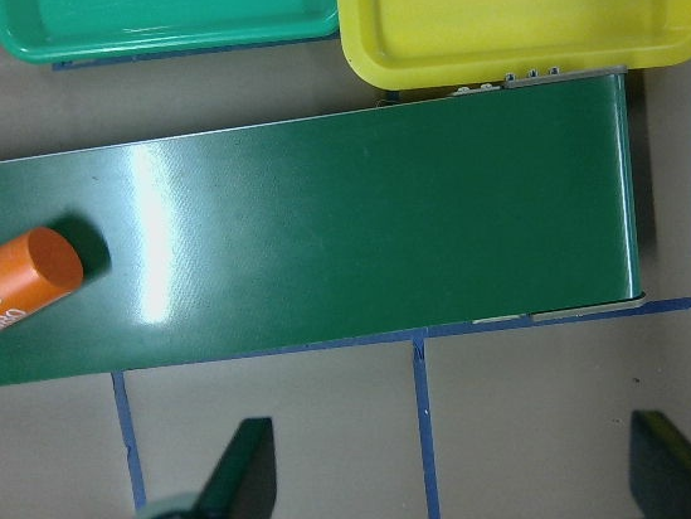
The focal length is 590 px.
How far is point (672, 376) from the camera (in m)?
0.487
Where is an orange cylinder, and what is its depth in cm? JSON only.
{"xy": [40, 266], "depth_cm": 36.7}
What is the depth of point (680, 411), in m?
0.492
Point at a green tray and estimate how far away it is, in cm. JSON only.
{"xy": [473, 207], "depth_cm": 38.8}
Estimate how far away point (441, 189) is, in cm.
38.6
